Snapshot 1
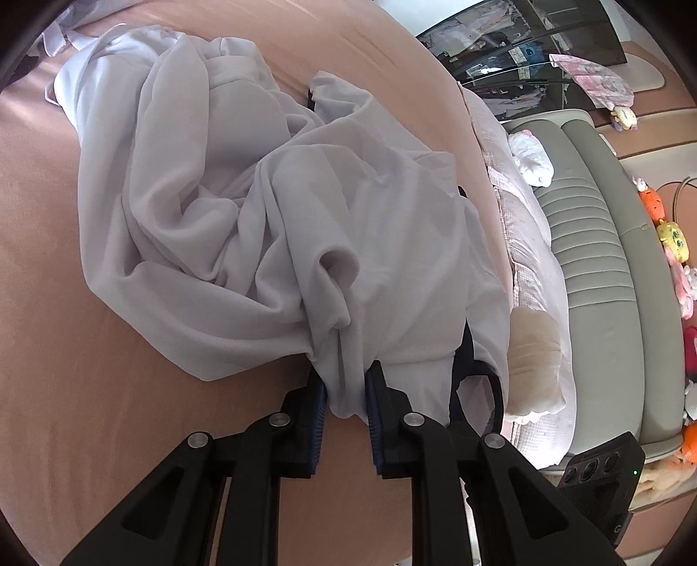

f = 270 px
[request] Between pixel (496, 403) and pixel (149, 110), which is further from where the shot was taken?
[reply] Pixel (496, 403).
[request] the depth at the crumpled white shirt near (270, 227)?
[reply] 8.7 centimeters.
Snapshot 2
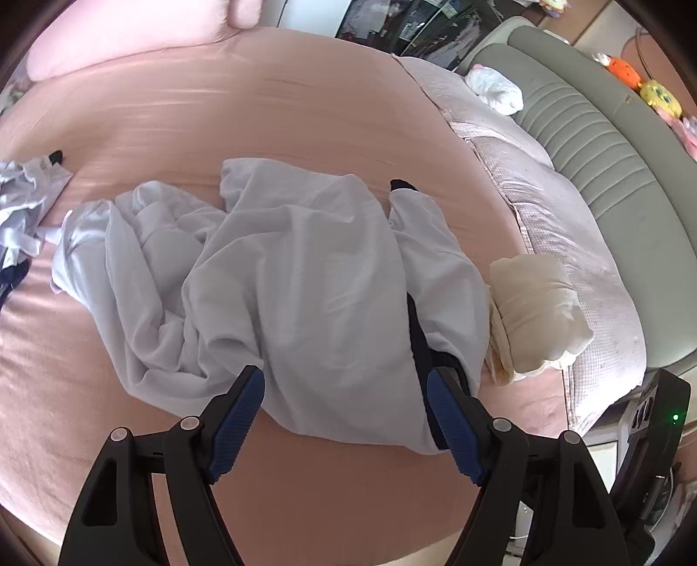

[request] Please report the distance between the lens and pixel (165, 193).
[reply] 17.6 centimeters.
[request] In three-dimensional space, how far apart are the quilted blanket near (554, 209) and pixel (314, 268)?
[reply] 55.4 centimeters.
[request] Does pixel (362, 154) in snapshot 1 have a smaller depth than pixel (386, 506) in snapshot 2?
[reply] Yes.
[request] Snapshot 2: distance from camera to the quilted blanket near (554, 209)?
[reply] 42.1 centimeters.
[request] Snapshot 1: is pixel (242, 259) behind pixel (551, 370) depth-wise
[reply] No.
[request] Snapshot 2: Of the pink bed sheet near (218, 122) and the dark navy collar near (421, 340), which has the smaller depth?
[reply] The dark navy collar.
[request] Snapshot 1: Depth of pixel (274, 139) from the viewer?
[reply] 10.8 centimeters.
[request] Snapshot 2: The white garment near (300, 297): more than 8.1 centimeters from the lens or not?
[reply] Yes.
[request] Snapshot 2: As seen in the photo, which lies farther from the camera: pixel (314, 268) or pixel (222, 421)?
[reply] Pixel (314, 268).
